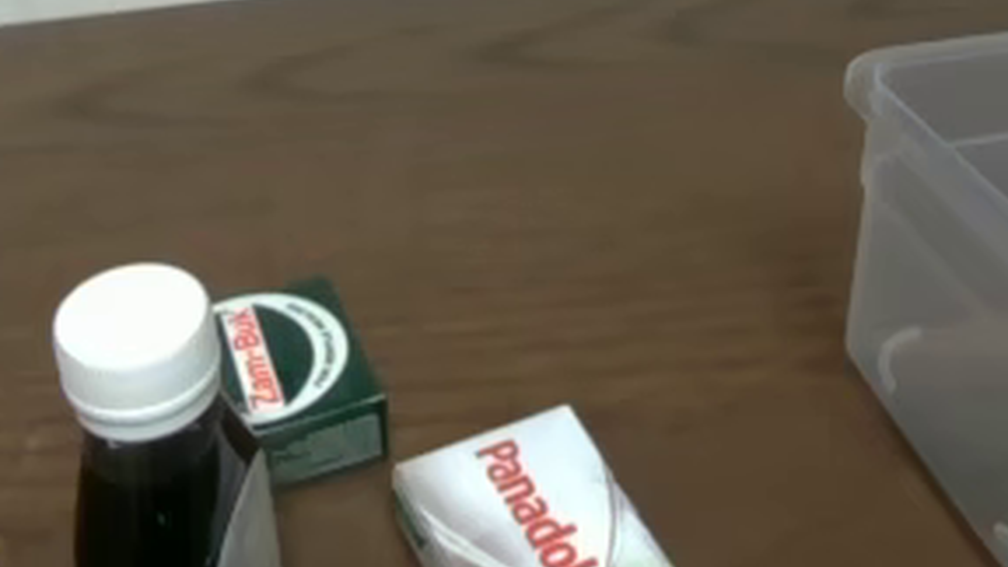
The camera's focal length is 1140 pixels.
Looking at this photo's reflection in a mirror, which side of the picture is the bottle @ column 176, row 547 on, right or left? Right
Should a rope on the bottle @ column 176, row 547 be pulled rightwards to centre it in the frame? Yes
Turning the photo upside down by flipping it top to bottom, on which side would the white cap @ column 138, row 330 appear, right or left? Left
